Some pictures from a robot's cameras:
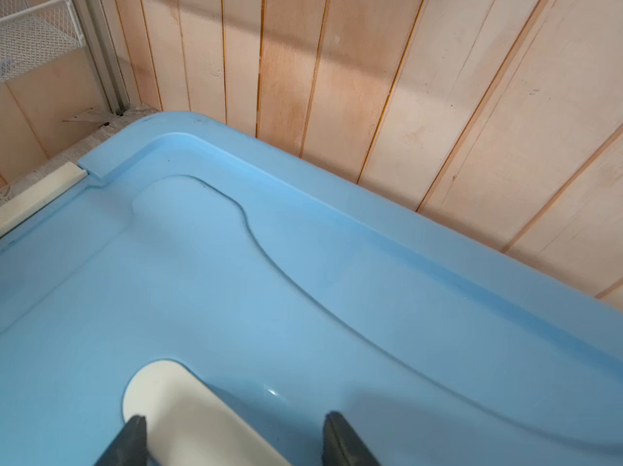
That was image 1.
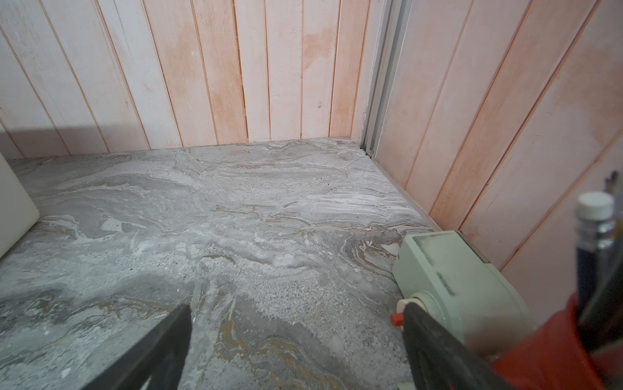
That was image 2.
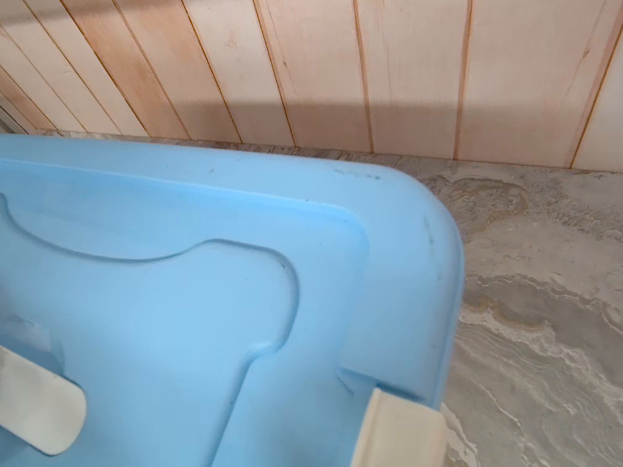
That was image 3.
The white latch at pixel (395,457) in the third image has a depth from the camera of 107 millimetres.
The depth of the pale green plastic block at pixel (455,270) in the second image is 174 millimetres.
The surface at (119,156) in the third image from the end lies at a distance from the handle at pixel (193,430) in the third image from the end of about 133 millimetres.
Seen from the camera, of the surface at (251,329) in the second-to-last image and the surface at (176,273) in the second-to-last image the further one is the surface at (176,273) in the second-to-last image.
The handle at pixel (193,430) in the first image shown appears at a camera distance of 90 millimetres.
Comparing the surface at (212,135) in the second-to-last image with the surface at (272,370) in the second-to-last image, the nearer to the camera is the surface at (272,370) in the second-to-last image.
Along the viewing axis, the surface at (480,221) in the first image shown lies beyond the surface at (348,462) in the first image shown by 260 millimetres.
